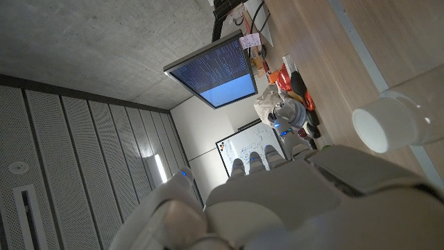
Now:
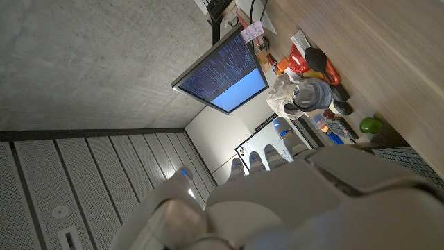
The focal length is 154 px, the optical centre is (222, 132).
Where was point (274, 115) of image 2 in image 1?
[258, 120]
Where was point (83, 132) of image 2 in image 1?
[59, 90]
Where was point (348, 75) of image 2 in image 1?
[317, 107]
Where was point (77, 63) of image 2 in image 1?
[64, 15]
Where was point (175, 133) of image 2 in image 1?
[159, 113]
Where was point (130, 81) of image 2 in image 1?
[121, 50]
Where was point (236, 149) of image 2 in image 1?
[217, 143]
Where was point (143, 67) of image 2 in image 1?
[137, 39]
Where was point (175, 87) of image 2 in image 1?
[167, 72]
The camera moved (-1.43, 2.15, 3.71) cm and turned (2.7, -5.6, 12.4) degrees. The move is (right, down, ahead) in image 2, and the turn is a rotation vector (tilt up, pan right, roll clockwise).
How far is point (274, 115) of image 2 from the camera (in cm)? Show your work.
In image 1: (258, 120)
Lens distortion: small
Without the rotation = (258, 120) rotated by (-2.7, 5.6, -12.4) degrees = (271, 118)
Disparity in x = 271 - 274 = -3 px, too small to triangulate
Depth ≈ 185.8 cm
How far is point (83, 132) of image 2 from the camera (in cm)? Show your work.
In image 1: (59, 90)
Lens distortion: small
Without the rotation = (59, 90) rotated by (-2.7, 5.6, -12.4) degrees = (85, 132)
Disparity in x = 85 - 83 = 2 px, too small to triangulate
Depth ≈ 137.6 cm
